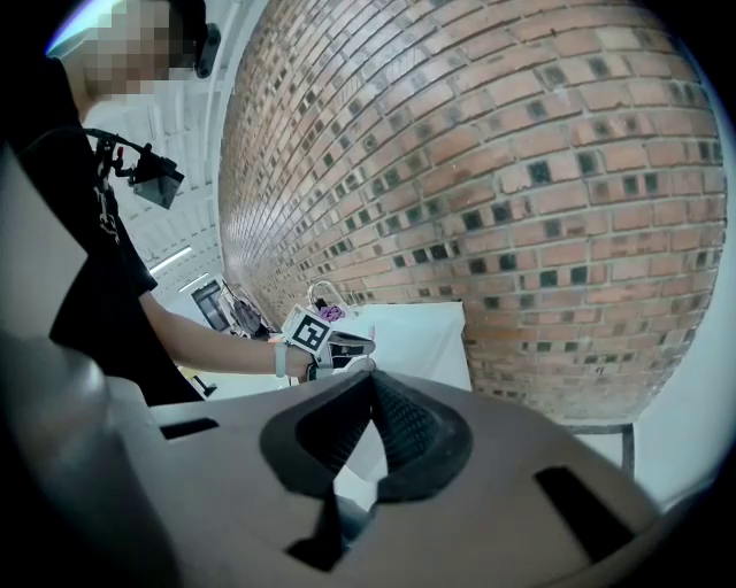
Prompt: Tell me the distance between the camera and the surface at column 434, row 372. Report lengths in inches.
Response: 15.1 in

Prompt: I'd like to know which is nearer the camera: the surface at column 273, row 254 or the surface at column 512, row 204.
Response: The surface at column 512, row 204

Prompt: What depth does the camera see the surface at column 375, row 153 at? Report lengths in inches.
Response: 16.6 in

